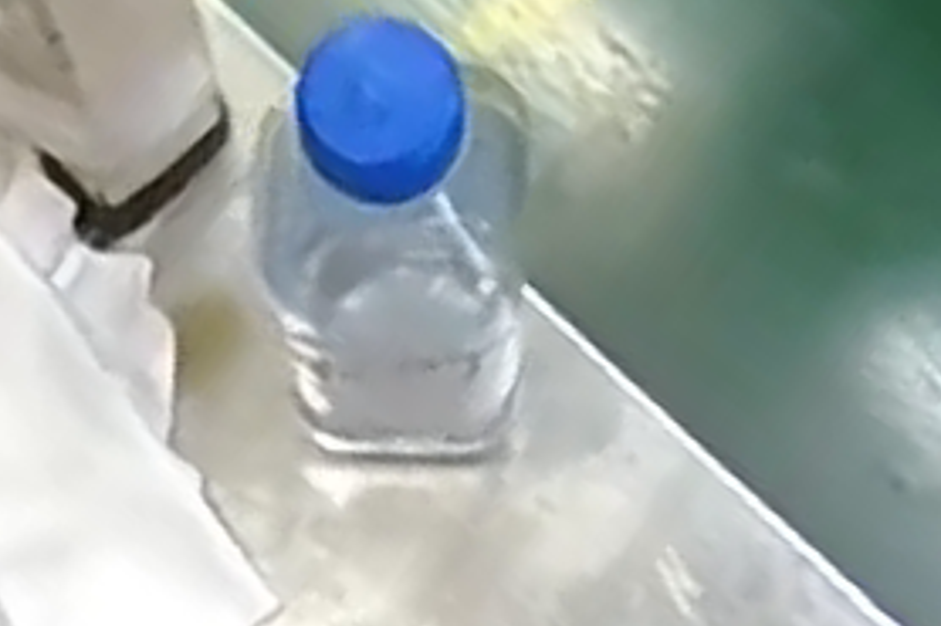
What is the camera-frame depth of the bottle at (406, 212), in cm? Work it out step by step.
Opposite edges: (387, 15), (378, 463)
Real size across the view: about 10.3 cm
Apparent size = sqrt((387 - 378)^2 + (463 - 15)^2) = 448 px
Focal length: about 2090 px
Distance from the camera = focal length * real size / apparent size = 2090 * 10.3 / 448 = 48.1 cm
